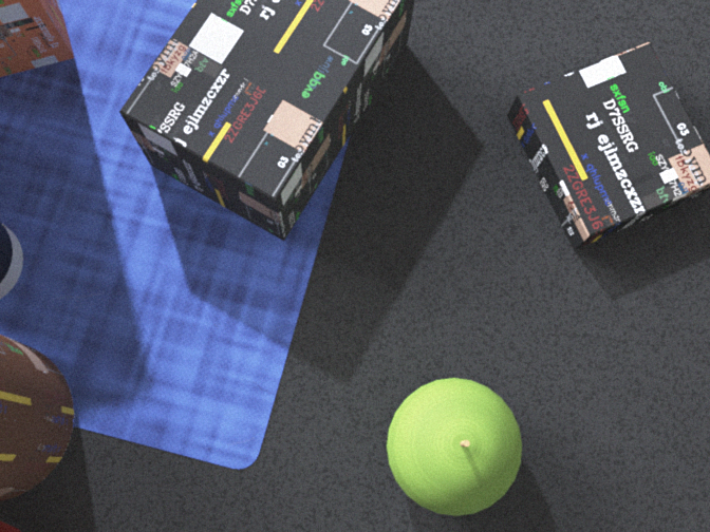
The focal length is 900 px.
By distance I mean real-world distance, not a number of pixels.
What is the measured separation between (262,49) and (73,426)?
0.196 metres

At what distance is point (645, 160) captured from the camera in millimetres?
437

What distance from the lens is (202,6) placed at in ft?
1.318

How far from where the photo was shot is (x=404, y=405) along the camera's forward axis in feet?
1.313

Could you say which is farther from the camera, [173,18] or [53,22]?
[173,18]

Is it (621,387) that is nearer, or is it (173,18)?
(621,387)

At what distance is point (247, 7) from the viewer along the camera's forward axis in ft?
1.320

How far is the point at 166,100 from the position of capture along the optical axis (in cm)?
39.1

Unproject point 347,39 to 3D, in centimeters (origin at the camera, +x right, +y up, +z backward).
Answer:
(-0.3, 10.0, -40.0)

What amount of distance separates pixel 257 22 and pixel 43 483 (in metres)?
0.232

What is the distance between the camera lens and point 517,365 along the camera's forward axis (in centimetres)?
44.1

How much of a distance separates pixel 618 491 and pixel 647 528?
0.021 metres

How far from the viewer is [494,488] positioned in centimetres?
38.3

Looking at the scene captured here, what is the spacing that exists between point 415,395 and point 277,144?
0.125 meters

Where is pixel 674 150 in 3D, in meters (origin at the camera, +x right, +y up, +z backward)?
(0.157, 0.057, -0.439)

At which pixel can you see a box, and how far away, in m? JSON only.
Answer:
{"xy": [612, 145], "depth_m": 0.438}

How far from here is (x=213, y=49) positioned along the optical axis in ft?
1.304
